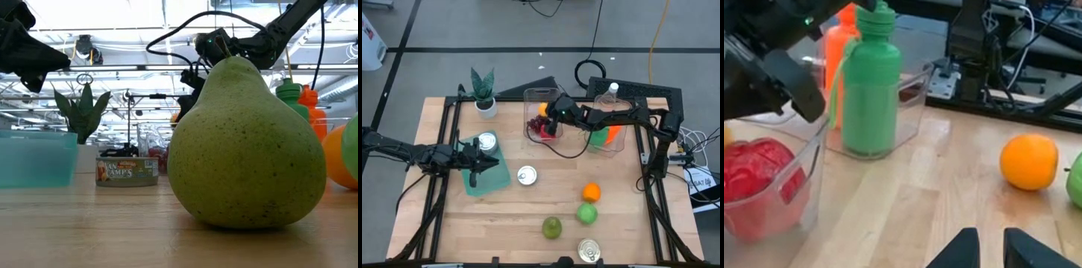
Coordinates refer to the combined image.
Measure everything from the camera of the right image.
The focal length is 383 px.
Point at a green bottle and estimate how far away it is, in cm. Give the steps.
Position in the image: (869, 77)
Edge pixels: (843, 75), (898, 75)
Size in pixels = 898 - 843 = 55 px
Actual size ≈ 6.6 cm
Distance = focal length * actual size / size in pixels = 383 * 6.6 / 55 = 46.0 cm
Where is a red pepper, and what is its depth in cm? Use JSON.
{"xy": [751, 182], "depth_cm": 29.9}
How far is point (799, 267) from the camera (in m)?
0.330
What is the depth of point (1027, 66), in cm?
109.6
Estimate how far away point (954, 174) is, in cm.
51.0
